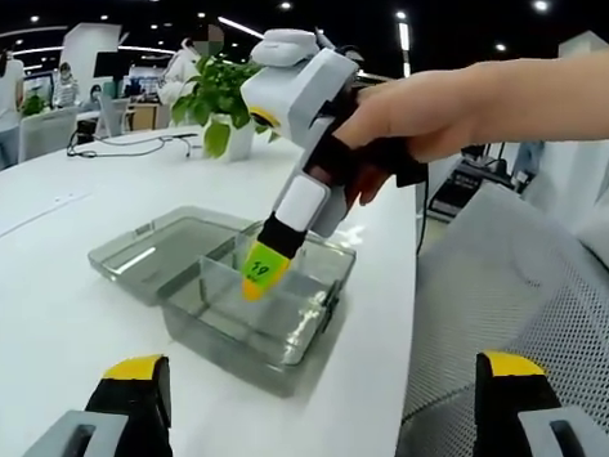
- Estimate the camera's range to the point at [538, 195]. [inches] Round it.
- Approximately 69 in.
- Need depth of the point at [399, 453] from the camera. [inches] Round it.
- Approximately 6 in.
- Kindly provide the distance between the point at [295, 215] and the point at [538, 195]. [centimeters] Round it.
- Approximately 265 cm.
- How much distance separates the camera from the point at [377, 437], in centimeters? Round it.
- Approximately 14 cm.
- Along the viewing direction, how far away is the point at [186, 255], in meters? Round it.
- Approximately 0.26 m.
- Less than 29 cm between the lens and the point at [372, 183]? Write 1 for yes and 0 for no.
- 1
